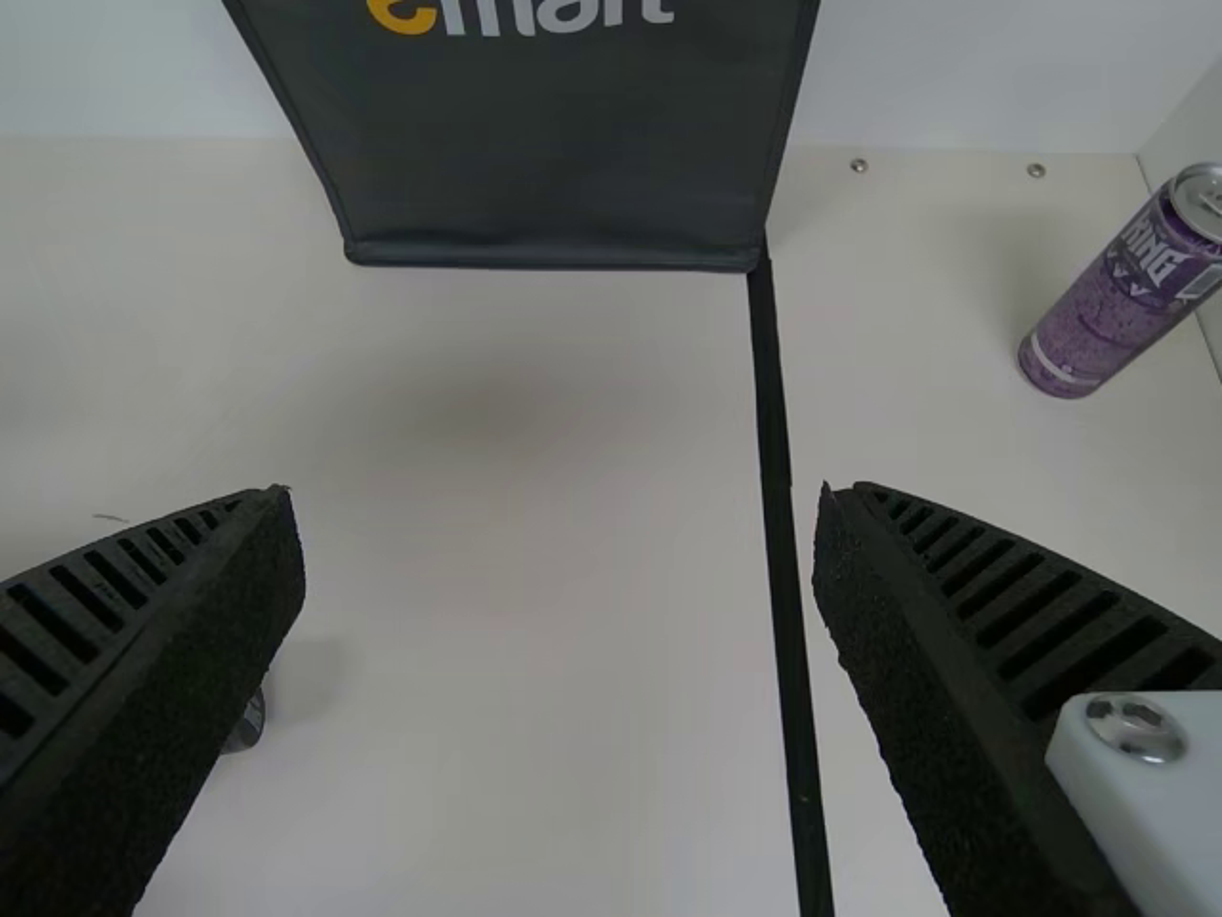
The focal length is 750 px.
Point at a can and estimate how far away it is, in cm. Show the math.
Location: (1159, 268)
Edge pixels: (1104, 251), (1177, 324)
Size in the image = √((1177 − 1104)² + (324 − 251)²) = 103 px
True size ≈ 5.7 cm
Distance from the camera = focal length × true size ÷ size in the image = 750 × 5.7 ÷ 103 = 41.5 cm
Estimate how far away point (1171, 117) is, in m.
0.563
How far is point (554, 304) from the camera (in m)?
0.527
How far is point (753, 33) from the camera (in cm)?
38.3
